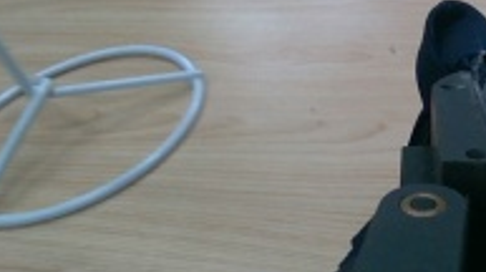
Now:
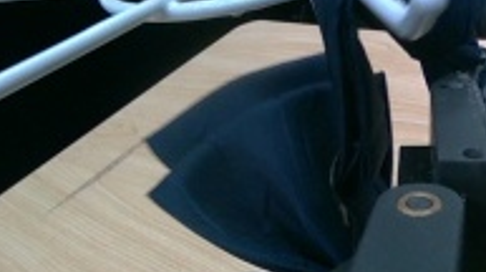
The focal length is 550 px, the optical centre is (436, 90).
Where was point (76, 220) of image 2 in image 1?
out of view
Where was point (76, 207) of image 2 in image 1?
out of view
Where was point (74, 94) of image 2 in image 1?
out of view
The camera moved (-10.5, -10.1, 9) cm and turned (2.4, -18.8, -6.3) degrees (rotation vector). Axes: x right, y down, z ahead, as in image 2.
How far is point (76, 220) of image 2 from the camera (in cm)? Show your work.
In image 1: out of view, so can't triangulate
Depth ≈ 39.6 cm
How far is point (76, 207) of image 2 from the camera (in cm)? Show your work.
In image 1: out of view, so can't triangulate
Depth ≈ 40.9 cm
